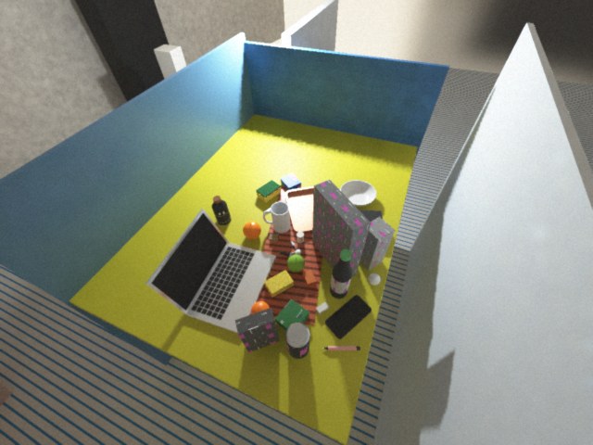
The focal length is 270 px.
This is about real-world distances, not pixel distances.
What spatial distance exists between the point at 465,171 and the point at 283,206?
813 millimetres

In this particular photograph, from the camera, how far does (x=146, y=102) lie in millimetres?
1006

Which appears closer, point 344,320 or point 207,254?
point 344,320

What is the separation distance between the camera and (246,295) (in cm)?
92.7

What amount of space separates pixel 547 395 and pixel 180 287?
2.857 feet

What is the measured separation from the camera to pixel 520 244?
583 millimetres

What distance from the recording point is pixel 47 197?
797mm

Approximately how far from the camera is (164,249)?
1.075 metres

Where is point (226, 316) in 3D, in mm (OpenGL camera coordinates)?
(-225, -303, -882)

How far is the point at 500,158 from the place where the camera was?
837 mm

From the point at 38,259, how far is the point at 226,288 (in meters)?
0.559

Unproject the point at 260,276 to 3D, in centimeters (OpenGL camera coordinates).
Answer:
(-12.7, -19.2, -97.1)

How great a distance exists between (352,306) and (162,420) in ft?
4.254

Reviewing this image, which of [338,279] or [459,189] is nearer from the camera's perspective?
[338,279]

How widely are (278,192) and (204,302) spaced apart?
57.1 cm

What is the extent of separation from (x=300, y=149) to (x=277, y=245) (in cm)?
63.4

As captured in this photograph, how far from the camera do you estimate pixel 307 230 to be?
1.086 m

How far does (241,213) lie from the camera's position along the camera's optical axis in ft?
3.894

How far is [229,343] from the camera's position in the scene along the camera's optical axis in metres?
0.842

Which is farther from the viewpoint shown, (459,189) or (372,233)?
(459,189)

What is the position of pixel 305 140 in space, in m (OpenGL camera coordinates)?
(0.049, 0.458, -1.528)
